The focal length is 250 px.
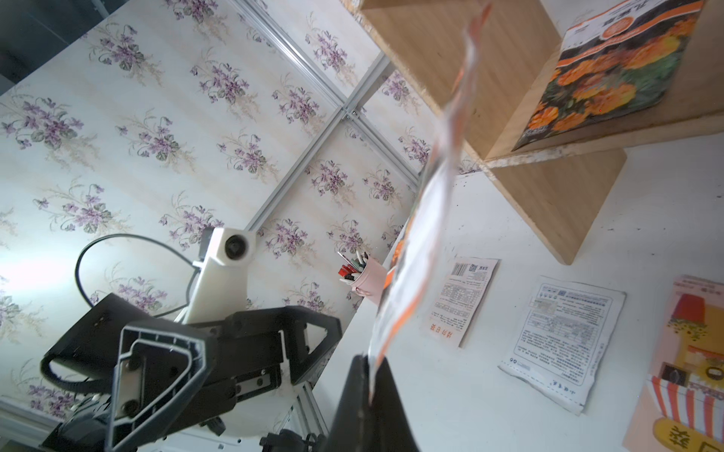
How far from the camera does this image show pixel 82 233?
58.2 cm

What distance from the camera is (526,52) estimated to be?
316 mm

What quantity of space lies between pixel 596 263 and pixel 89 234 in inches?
38.79

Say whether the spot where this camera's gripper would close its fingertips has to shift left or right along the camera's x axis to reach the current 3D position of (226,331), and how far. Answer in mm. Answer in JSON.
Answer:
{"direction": "left", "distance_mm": 113}

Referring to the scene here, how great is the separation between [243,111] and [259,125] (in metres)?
0.05

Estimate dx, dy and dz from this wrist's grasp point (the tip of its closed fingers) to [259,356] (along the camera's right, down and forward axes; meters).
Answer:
(-0.092, 0.057, 0.125)

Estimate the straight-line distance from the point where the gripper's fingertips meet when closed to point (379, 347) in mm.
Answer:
9

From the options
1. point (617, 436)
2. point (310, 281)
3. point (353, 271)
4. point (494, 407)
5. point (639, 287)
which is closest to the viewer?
point (617, 436)

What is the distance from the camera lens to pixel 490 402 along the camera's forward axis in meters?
0.35

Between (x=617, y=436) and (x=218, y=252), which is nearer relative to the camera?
(x=218, y=252)

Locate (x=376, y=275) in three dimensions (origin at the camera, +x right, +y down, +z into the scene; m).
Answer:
(0.030, 0.120, 0.646)

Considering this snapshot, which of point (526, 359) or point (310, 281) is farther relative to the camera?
point (310, 281)

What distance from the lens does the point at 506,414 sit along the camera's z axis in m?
0.32

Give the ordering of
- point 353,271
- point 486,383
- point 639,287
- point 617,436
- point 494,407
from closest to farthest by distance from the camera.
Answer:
1. point 617,436
2. point 639,287
3. point 494,407
4. point 486,383
5. point 353,271

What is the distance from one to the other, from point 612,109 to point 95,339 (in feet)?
1.49

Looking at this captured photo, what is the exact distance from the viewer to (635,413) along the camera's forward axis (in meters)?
0.24

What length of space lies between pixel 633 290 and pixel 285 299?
2.413ft

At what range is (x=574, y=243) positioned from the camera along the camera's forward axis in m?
0.37

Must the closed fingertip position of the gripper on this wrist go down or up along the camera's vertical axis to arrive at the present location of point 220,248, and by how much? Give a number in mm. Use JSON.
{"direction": "up", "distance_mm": 31}

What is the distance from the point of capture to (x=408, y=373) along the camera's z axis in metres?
0.48

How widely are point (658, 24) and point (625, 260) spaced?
246mm

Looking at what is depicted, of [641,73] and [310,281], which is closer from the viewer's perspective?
[641,73]

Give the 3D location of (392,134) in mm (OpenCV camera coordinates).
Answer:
(94, -283, 853)

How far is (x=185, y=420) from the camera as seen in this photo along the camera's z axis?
0.556 feet

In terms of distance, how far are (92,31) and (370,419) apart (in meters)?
0.96

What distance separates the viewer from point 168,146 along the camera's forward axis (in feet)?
2.15

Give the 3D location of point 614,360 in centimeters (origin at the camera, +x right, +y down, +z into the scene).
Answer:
(27.4, 13.9, 27.7)
